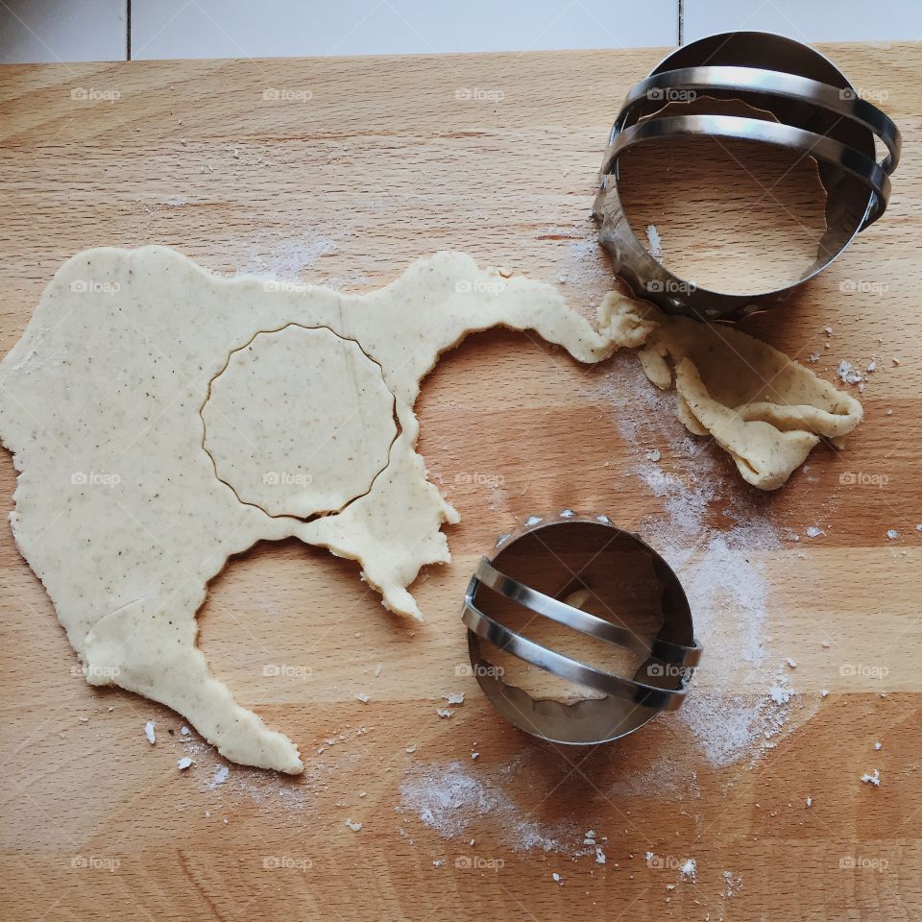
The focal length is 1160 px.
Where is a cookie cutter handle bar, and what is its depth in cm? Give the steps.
Location: (760, 135)
Edges: (618, 133), (884, 170)
Apparent size = √((884 - 618)² + (170 - 133)²) = 269 px
Real size ≈ 7.2 cm
Distance from the camera = focal length · real size / apparent size = 1160 · 7.2 / 269 = 31.0 cm
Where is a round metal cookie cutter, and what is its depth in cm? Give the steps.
Location: (797, 127)
Edges: (601, 236), (855, 92)
Apparent size = √((855 - 601)² + (236 - 92)²) = 292 px
Real size ≈ 8.3 cm
Distance from the camera = focal length · real size / apparent size = 1160 · 8.3 / 292 = 33.0 cm
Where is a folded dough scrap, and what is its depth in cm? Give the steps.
Location: (734, 388)
Edges: (601, 305), (839, 444)
Apparent size = √((839 - 601)² + (444 - 305)²) = 276 px
Real size ≈ 8.2 cm
Distance from the camera = focal length · real size / apparent size = 1160 · 8.2 / 276 = 34.5 cm
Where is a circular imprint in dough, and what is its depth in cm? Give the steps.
Location: (300, 422)
Edges: (213, 460), (384, 383)
Apparent size = √((384 - 213)² + (460 - 383)²) = 188 px
Real size ≈ 5.5 cm
Distance from the camera = focal length · real size / apparent size = 1160 · 5.5 / 188 = 33.9 cm
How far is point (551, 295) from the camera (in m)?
0.347
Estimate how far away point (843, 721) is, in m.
0.347
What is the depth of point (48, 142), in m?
0.350
